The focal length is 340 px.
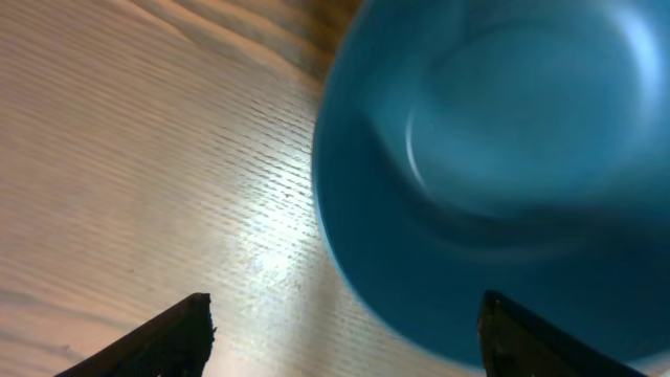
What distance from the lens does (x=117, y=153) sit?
0.17 meters

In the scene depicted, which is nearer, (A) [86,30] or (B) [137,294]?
(A) [86,30]

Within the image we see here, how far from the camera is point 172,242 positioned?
189 millimetres

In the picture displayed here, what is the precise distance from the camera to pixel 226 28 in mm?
144

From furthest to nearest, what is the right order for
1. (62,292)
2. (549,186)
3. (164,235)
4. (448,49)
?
(62,292)
(164,235)
(549,186)
(448,49)

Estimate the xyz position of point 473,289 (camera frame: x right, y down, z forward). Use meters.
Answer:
(0.062, 0.046, 0.153)

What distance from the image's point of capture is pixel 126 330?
0.22 meters

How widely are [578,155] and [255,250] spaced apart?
168 millimetres

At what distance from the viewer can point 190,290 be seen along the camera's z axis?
20.3 cm

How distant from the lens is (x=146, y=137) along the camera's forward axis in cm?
16.4

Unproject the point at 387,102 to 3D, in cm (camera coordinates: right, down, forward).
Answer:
(2.1, -3.6, 14.2)

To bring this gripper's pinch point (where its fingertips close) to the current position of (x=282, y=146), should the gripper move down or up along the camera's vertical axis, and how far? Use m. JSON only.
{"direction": "up", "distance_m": 0.054}

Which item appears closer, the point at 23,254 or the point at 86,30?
the point at 86,30

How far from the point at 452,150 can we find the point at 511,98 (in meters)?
0.03

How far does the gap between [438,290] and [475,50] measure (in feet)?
0.33

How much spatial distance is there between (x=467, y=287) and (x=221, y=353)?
0.542 ft

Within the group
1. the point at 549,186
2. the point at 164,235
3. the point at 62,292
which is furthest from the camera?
the point at 62,292

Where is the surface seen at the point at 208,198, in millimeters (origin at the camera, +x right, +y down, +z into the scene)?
(-67, 5, 177)

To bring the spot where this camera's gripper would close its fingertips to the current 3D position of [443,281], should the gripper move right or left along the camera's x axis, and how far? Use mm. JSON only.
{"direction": "right", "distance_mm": 48}

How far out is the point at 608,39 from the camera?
13.7 cm

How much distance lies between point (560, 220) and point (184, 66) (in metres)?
0.19

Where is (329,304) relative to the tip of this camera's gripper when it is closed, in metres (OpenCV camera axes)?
(-0.004, 0.035, 0.107)

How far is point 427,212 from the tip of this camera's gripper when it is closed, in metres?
0.08

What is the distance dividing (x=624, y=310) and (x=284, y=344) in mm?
179

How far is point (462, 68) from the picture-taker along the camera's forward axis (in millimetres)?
142

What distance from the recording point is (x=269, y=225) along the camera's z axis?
0.597ft
